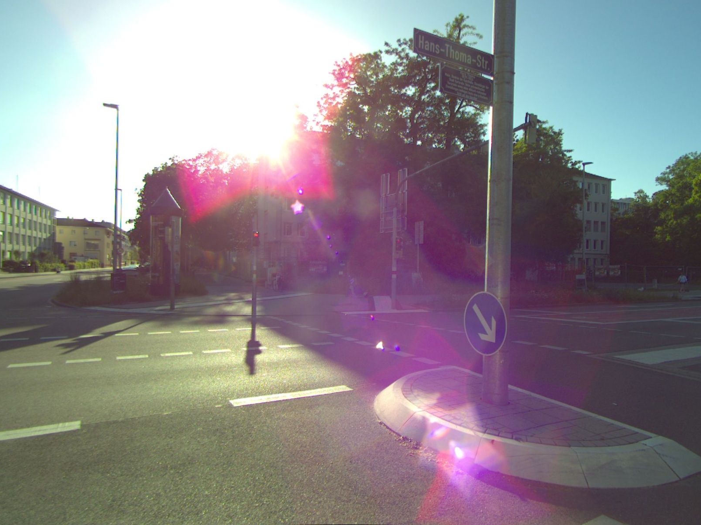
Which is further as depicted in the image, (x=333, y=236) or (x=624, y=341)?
(x=333, y=236)

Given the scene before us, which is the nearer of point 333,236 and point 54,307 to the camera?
point 54,307

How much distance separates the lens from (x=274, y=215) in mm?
56008

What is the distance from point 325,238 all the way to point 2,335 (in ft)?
73.8

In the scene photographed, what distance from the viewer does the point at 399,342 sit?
346 inches

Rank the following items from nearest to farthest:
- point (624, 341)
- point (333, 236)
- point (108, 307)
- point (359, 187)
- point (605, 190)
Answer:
point (624, 341), point (108, 307), point (359, 187), point (333, 236), point (605, 190)

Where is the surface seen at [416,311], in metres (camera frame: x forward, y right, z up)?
(16.97, 2.59, -1.84)

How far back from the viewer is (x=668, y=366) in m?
6.62

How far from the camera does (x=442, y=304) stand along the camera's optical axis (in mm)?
18634

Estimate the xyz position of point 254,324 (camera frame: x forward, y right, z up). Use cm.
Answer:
(1200, -268, -166)

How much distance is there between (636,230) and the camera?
71.5m

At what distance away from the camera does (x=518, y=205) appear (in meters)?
38.4

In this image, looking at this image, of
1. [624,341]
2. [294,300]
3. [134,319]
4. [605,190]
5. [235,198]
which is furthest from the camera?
[605,190]

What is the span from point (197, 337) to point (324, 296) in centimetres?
1271

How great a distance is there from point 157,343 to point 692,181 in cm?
8421

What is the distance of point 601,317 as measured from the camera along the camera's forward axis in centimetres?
1355

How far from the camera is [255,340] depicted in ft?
29.4

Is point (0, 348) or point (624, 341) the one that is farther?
point (624, 341)

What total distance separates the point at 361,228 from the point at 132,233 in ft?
73.8

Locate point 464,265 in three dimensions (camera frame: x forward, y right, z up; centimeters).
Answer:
(2699, 710, -17)

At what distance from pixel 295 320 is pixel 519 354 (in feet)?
22.9

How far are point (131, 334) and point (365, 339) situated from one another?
5.26 meters

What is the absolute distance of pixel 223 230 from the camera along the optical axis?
7255 centimetres
